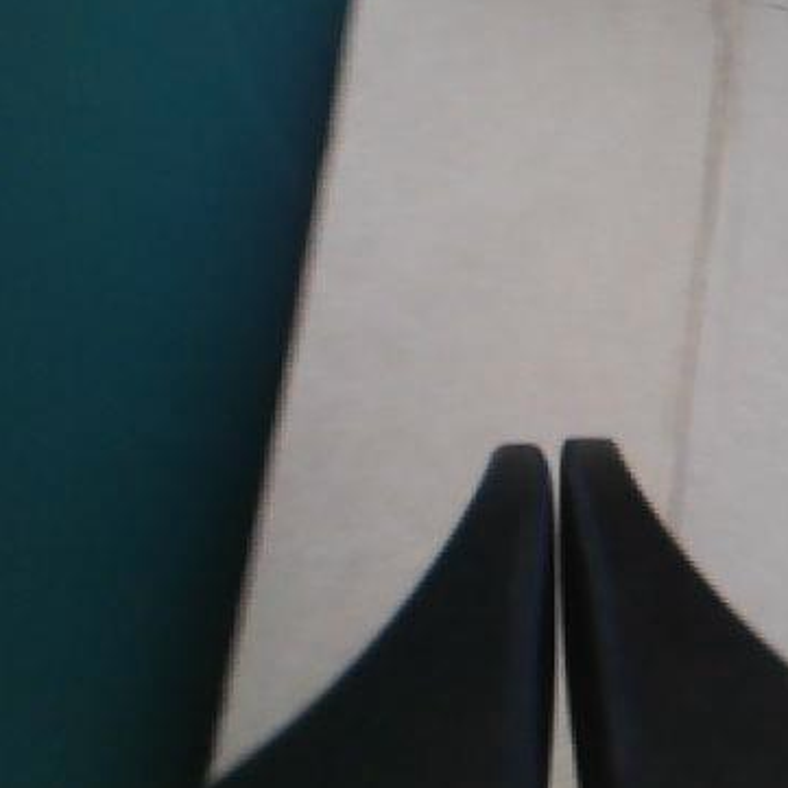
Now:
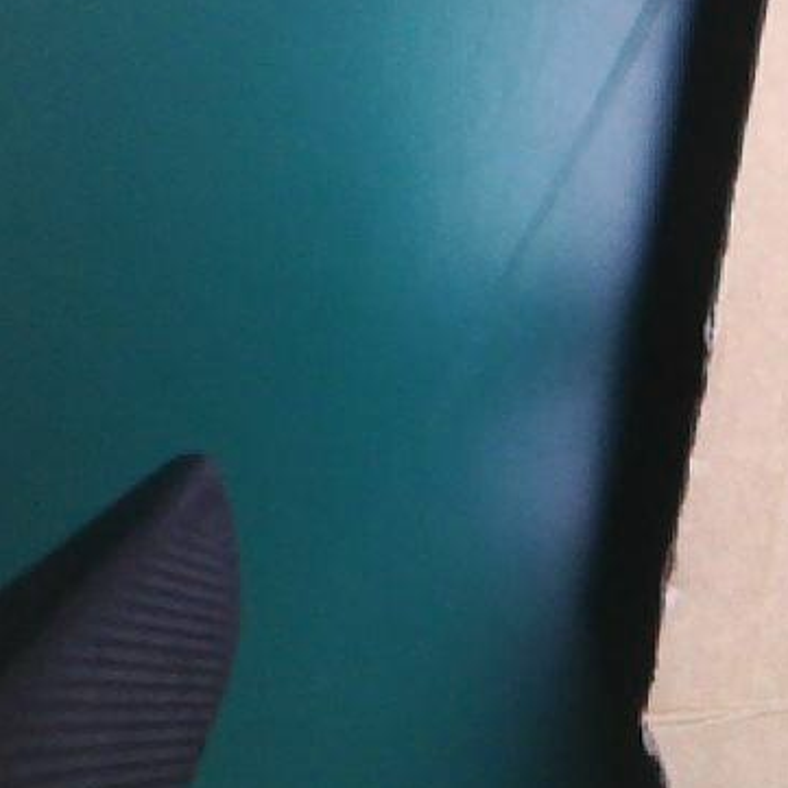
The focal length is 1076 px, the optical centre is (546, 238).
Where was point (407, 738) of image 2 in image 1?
out of view
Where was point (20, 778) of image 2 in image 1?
on the gripper
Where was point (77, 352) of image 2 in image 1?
out of view
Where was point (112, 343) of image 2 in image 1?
out of view
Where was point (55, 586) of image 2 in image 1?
on the gripper
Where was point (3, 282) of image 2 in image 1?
out of view
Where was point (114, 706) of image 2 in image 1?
on the gripper
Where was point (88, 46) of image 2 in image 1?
out of view
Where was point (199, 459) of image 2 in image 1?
on the gripper
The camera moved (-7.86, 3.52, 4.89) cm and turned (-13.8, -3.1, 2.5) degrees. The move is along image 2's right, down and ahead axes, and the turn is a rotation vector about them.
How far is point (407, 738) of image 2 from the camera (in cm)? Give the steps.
Same point in image 1: out of view, so can't triangulate
Depth ≈ 21.3 cm
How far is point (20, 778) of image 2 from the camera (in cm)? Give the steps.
Same point in image 1: it moves with the camera, so can't triangulate
Depth ≈ 7.4 cm
